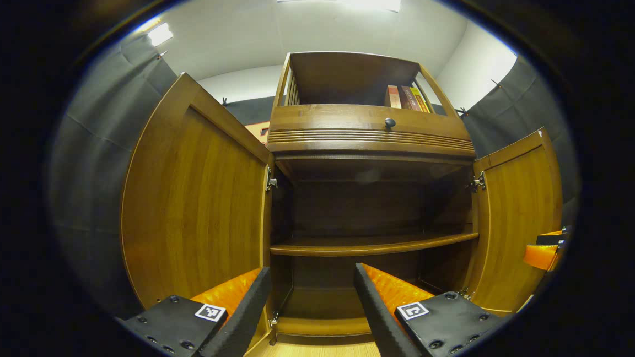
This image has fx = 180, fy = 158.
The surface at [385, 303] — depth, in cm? 7.3 cm from the camera.
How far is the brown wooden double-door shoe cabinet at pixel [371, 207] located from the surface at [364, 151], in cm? Approximately 36.7 cm.
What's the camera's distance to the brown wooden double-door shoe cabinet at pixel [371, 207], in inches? Somewhere near 25.8 in.
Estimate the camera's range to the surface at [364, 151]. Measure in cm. Maybe 36.2 cm.
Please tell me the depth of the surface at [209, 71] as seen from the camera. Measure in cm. Maybe 165.6 cm.
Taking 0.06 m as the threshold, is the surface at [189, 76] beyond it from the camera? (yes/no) Yes.
